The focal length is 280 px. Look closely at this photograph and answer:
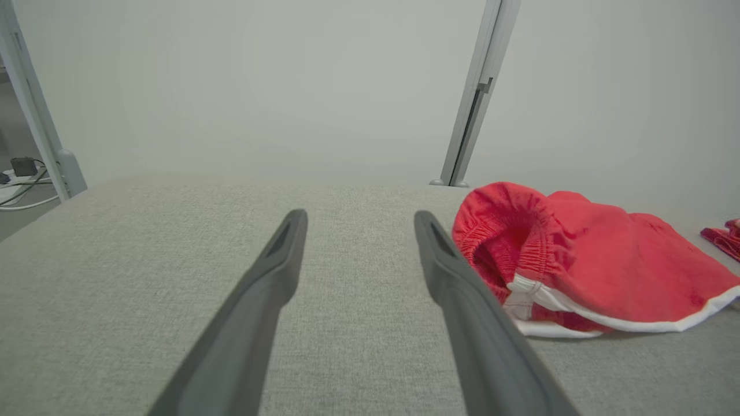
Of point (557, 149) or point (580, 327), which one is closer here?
point (580, 327)

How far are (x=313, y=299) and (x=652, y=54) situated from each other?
892 mm

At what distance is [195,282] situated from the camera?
0.23 m

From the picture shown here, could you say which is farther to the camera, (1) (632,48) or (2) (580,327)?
(1) (632,48)

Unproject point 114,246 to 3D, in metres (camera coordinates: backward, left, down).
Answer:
(-0.257, 0.241, 0.044)

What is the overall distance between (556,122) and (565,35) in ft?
0.64

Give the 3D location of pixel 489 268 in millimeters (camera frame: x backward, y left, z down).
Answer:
(-236, -99, 58)

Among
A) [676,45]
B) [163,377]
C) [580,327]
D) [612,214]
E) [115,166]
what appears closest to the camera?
[163,377]

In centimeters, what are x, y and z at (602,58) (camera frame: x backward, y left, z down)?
(-61.7, -52.4, -32.0)

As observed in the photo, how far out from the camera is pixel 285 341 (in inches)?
7.56

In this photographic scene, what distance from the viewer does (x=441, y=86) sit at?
646 mm

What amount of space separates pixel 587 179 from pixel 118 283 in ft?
3.23

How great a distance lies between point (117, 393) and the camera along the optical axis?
0.15 metres

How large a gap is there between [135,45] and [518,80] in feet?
2.80

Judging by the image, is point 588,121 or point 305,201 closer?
point 305,201

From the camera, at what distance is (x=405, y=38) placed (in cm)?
59.5

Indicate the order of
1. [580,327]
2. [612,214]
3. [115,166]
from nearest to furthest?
[580,327] → [612,214] → [115,166]

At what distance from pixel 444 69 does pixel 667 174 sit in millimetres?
723

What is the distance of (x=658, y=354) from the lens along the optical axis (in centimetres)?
20.7

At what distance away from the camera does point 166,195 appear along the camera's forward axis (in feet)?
1.14

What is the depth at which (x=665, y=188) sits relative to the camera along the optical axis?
78.8cm

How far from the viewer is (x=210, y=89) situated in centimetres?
63.7

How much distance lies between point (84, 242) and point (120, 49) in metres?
0.56
